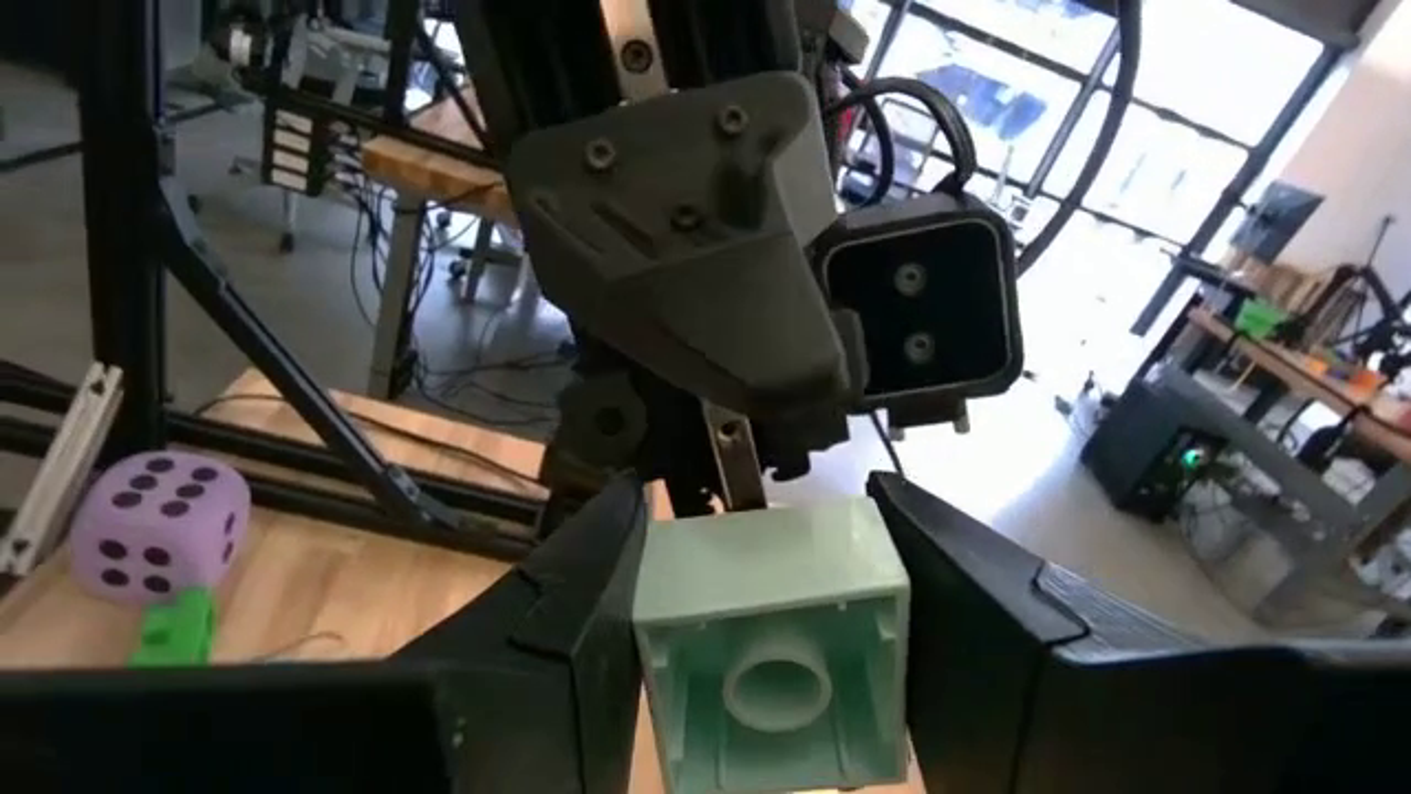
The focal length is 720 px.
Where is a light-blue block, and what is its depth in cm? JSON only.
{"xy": [772, 585], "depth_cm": 8.0}
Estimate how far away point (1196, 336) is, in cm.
360.7
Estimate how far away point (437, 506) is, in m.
0.632
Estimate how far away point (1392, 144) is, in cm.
350.0
